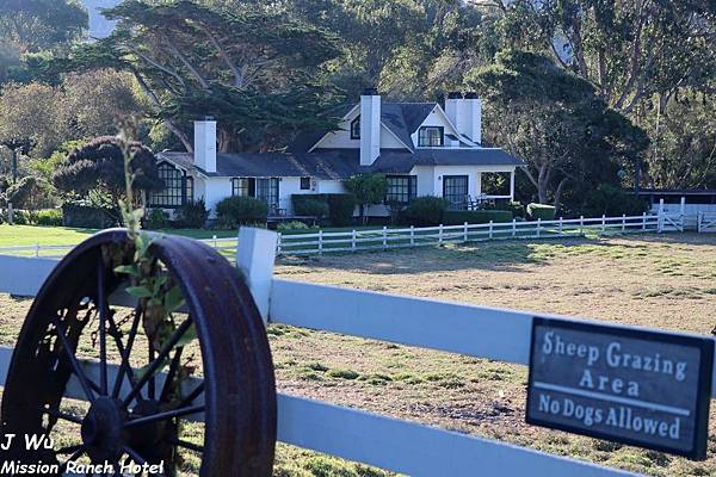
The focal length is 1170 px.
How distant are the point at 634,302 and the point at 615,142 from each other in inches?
1344

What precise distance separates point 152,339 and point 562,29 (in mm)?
62605

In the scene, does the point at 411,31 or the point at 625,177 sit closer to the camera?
the point at 625,177

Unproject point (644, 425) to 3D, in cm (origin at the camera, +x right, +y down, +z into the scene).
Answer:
(77, 50, 312)

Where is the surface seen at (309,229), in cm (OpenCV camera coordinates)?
(-195, -36, 4703)

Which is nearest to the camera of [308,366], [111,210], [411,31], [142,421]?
[142,421]

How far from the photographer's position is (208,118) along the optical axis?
50.0 metres

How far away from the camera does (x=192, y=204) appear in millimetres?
48062

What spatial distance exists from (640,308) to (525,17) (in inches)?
1711

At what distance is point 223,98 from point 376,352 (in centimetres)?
3997

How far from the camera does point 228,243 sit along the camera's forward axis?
106 feet

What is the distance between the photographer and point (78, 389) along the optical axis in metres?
4.84

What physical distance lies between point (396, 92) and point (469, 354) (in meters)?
73.8

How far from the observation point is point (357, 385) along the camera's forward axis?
12.3 m

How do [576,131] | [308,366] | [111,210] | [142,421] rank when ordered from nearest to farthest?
[142,421] → [308,366] → [111,210] → [576,131]

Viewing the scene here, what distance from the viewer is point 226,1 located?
7906 centimetres

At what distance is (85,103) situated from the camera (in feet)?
217

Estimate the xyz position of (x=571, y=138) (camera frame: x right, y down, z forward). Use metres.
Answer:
(10.34, -4.84, 56.69)

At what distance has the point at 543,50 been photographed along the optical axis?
6581cm

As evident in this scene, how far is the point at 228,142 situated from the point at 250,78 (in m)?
4.52

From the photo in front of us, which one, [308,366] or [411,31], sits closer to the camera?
[308,366]

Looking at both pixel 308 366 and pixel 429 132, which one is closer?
pixel 308 366

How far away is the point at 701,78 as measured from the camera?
6247 centimetres
